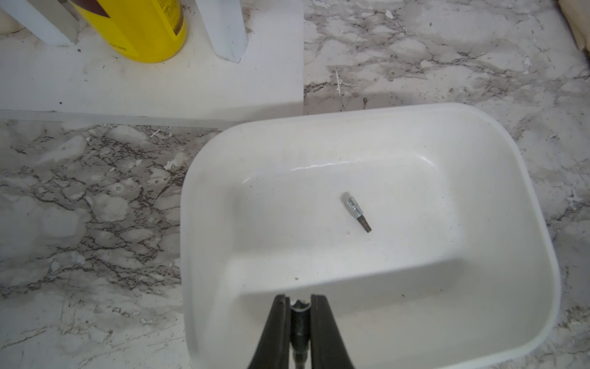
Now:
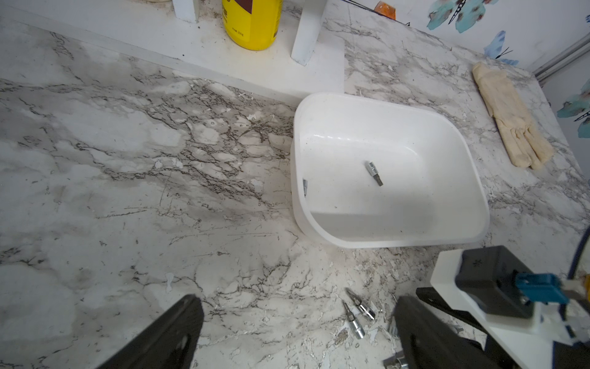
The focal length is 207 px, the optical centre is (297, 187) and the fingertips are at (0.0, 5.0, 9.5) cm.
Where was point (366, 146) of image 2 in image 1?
[346, 168]
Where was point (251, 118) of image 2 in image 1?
[171, 166]
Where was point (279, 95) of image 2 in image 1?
[203, 122]
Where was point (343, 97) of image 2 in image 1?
[272, 125]
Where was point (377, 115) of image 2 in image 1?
[345, 129]
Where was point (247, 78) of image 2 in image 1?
[152, 112]
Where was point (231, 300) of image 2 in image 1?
out of view
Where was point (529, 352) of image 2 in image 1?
out of view
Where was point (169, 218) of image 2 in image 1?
[73, 336]
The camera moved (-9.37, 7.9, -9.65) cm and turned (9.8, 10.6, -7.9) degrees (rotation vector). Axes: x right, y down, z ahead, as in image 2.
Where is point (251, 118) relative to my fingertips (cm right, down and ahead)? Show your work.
In image 1: (171, 166)
Lens distortion: small
Without the rotation = (171, 166) rotated by (-9.8, -10.6, 7.9) degrees = (115, 179)
Shift in x = 115 - 251 = -136 px
Pixels from centre = 115 - 297 = -182 px
Depth = (focal length × move right - pixels from centre × move ahead) / shift = (207 × (-9.37) - (-182) × (-9.65)) / (-136) = (-1939.59 - 1756.3) / (-136) = -3695.89 / (-136) = 27.2 cm
Right of the camera ≈ -6.0 cm
Down from the camera ≈ -8.6 cm
From the fingertips = (right, down, depth) - fingertips = (-6.0, -8.6, 27.2) - (0.0, 5.0, 9.5) = (-6.0, -13.6, 17.7) cm
Between the fingers? no
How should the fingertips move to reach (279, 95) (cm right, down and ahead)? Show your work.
In image 1: (203, 122)
Lens distortion: small
Without the rotation = (203, 122) rotated by (-9.8, -10.6, 7.9) degrees = (166, 139)
Shift in x = 166 - 279 = -113 px
Pixels from centre = 166 - 297 = -131 px
Depth = (focal length × move right - pixels from centre × move ahead) / shift = (207 × (-9.37) - (-131) × (-9.65)) / (-113) = (-1939.59 - 1264.15) / (-113) = -3203.74 / (-113) = 28.4 cm
Right of the camera ≈ -2.4 cm
Down from the camera ≈ -11.9 cm
From the fingertips = (right, down, depth) - fingertips = (-2.4, -11.9, 28.4) - (0.0, 5.0, 9.5) = (-2.4, -16.9, 18.9) cm
Between the fingers? no
